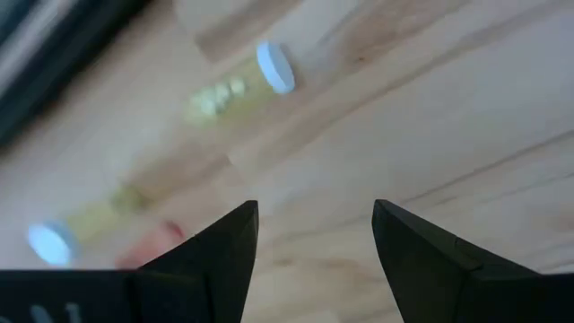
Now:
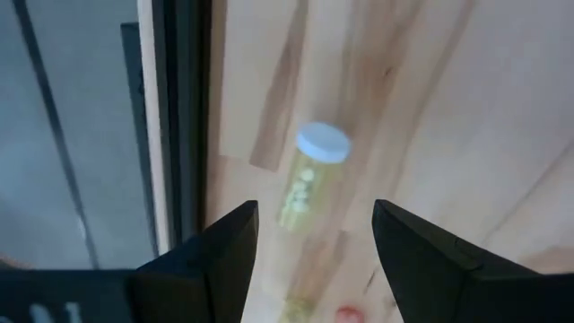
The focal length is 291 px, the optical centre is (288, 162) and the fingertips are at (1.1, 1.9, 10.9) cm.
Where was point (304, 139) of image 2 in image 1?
[267, 54]
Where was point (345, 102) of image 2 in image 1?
[314, 54]
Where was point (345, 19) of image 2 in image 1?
out of view
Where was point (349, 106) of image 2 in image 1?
[314, 60]
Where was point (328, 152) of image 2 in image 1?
[279, 78]
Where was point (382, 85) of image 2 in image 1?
[349, 64]
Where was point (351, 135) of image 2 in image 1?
[297, 82]
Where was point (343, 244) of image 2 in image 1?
[220, 166]
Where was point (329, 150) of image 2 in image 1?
[280, 77]
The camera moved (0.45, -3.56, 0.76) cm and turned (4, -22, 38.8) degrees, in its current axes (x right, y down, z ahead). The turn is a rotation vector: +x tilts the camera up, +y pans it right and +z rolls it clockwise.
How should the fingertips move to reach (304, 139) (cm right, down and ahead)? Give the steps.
Same point in image 1: (267, 54)
Lens distortion: small
Corrected for the turn = (267, 54) rotated by (-4, 22, -38.8) degrees = (315, 75)
Parallax in y = 75 - 139 = -64 px
Pixels from centre = 75 - 162 = -87 px
Depth = (focal length * move down - pixels from centre * move ahead) / parallax = (291 * (-3.56) - (-87) * 0.76) / (-64) = (-1035.96 - (-66.12)) / (-64) = -969.84 / (-64) = 15.2 cm
Right of the camera = (x - centre x) * depth / focal length = (304 - 288) * 15.2 / 291 = 0.8 cm
Down from the camera = (y - centre y) * depth / focal length = (139 - 162) * 15.2 / 291 = -1.2 cm
From the fingertips = (right, down, depth) - fingertips = (0.8, -1.2, 15.2) - (1.1, 1.9, 10.9) = (-0.3, -3.1, 4.3) cm
Between the fingers? no
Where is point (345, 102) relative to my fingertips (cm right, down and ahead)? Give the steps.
Same point in image 1: (314, 54)
Lens distortion: small
Corrected for the turn = (314, 54) rotated by (-4, 22, -38.8) degrees = (351, 40)
Parallax in y = 40 - 102 = -62 px
Pixels from centre = 40 - 162 = -122 px
Depth = (focal length * move down - pixels from centre * move ahead) / parallax = (291 * (-3.56) - (-122) * 0.76) / (-62) = (-1035.96 - (-92.72)) / (-62) = -943.24 / (-62) = 15.2 cm
Right of the camera = (x - centre x) * depth / focal length = (345 - 288) * 15.2 / 291 = 3.0 cm
Down from the camera = (y - centre y) * depth / focal length = (102 - 162) * 15.2 / 291 = -3.1 cm
From the fingertips = (right, down, depth) - fingertips = (3.0, -3.1, 15.2) - (1.1, 1.9, 10.9) = (1.9, -5.0, 4.3) cm
Between the fingers? no
